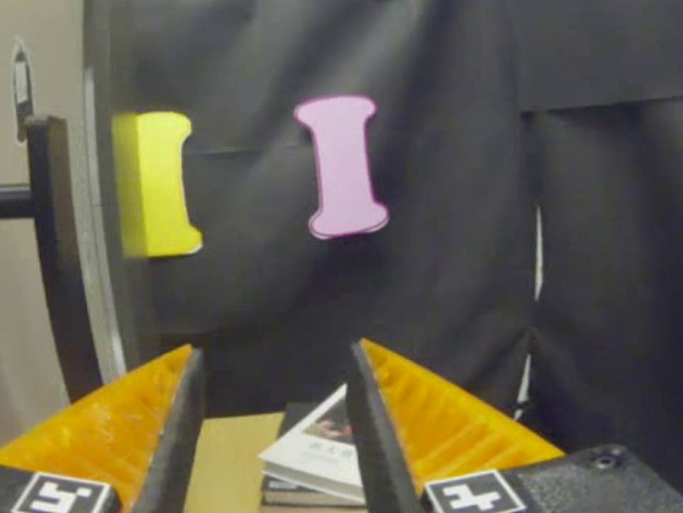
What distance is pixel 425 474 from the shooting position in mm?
93

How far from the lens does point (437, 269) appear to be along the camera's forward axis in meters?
0.967

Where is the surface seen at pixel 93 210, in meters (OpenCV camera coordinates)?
(-0.209, -0.038, 0.390)

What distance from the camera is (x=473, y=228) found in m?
0.965

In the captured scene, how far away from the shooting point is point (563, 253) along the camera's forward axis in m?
0.940

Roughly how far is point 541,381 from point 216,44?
1048 millimetres

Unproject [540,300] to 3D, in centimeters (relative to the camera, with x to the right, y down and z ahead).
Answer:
(41.7, 12.0, 100.8)

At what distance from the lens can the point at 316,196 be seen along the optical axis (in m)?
0.896

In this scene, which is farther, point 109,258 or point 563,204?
point 563,204

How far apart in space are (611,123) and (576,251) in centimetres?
28.0

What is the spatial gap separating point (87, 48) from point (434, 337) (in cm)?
84.1

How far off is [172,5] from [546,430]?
1.315 m

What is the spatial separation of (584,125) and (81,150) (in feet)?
2.781

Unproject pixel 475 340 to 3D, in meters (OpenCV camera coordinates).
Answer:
(0.276, 0.202, 1.007)

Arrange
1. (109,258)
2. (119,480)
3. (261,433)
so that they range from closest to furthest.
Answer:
(119,480), (109,258), (261,433)

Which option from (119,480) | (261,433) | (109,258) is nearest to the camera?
(119,480)

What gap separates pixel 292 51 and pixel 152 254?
502mm

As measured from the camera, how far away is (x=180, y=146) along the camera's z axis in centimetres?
84.4

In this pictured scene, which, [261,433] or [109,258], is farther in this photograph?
[261,433]

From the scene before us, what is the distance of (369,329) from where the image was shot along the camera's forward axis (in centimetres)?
96.2

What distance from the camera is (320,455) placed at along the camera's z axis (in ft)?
1.934

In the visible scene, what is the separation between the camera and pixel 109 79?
1.223ft

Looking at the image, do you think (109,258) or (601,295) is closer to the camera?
(109,258)
